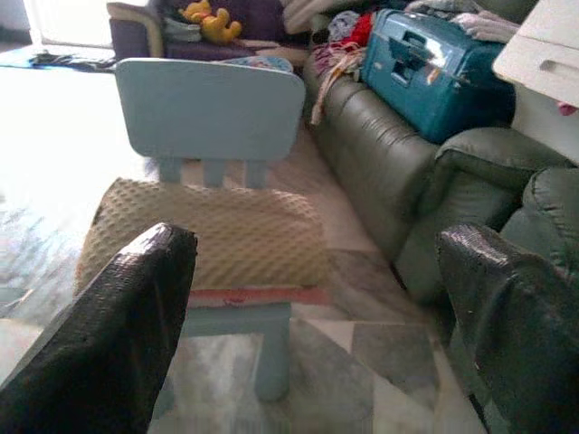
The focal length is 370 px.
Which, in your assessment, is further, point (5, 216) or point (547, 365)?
point (5, 216)

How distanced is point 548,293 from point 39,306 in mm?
1193

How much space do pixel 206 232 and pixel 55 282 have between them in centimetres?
66.1

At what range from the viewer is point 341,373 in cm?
95.2

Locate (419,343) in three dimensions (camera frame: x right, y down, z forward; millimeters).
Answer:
(365, 371, 1059)

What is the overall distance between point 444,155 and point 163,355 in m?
0.956

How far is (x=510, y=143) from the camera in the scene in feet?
2.696

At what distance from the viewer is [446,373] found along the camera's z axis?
3.256 ft

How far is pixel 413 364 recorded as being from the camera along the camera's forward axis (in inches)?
39.43

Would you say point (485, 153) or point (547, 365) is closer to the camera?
point (547, 365)

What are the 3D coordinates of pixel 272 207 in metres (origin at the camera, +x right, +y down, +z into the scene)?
(-0.042, -0.015, 0.784)

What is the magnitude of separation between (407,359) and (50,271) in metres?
1.058

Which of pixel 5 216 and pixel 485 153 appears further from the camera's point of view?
pixel 5 216

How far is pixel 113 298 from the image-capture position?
2.55 inches

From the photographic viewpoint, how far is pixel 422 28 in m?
1.110

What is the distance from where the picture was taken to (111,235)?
644mm

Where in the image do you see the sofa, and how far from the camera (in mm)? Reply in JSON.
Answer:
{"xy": [379, 153], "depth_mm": 1178}

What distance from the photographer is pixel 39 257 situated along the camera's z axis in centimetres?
111.5
